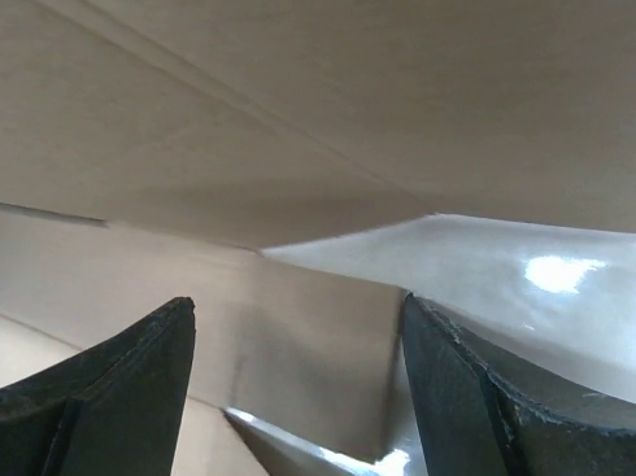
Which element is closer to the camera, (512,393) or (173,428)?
(512,393)

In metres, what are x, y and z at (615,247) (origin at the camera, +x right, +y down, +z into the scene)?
(0.075, 0.002, 0.131)

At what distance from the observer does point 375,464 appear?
0.503 ft

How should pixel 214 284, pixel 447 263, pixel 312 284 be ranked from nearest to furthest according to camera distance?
pixel 447 263 < pixel 312 284 < pixel 214 284

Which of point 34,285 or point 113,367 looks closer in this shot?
point 113,367

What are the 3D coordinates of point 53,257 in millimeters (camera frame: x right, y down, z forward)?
(-129, 10, 244)

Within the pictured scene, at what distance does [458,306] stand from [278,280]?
63 mm

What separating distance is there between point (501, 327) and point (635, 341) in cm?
3.1

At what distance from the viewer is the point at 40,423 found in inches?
2.43

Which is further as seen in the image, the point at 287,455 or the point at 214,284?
the point at 214,284

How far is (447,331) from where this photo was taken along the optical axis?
11.2cm

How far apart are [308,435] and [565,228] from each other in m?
0.100

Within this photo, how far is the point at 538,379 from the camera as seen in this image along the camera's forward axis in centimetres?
8.7

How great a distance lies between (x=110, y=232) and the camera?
22.5 cm

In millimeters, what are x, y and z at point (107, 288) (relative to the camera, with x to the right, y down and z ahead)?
(-93, 22, 222)

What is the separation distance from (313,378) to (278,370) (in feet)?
0.045

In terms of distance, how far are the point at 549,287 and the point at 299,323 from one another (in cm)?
7.8

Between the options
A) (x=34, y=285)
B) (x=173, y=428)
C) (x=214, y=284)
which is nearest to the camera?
(x=173, y=428)

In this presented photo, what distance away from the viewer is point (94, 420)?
0.253 feet

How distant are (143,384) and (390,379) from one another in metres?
0.079

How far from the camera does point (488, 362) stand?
94mm

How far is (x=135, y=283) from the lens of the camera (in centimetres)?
21.3

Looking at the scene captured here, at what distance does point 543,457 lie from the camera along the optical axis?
0.209ft
